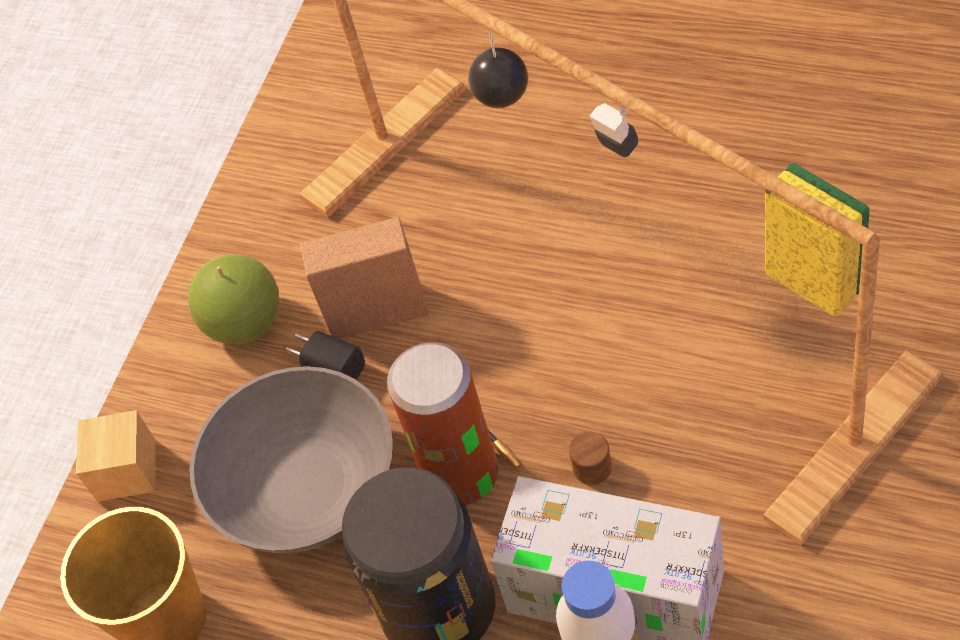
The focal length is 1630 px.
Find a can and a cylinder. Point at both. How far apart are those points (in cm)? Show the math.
Can: pixel (444, 418), depth ~ 102.0 cm
Cylinder: pixel (590, 458), depth ~ 109.5 cm
Gap across the image ~ 10.1 cm
Depth gap = 109.5 - 102.0 = 7.5 cm
Straight-line distance = sqrt(gap across the image**2 + depth gap**2) = sqrt(10.1**2 + 7.5**2) = 12.6 cm
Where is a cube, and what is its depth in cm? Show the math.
Location: (116, 456)
Edges: (108, 415), (122, 496)
Apparent size = sqrt((122 - 108)**2 + (496 - 415)**2) = 82 px
Physical size ~ 5.9 cm
Distance = focal length * physical size / apparent size = 1630 * 5.9 / 82 = 117.3 cm
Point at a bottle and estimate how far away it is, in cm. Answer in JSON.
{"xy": [594, 605], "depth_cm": 91.8}
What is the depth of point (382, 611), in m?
1.01
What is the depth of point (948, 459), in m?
1.08
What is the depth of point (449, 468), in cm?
107.1
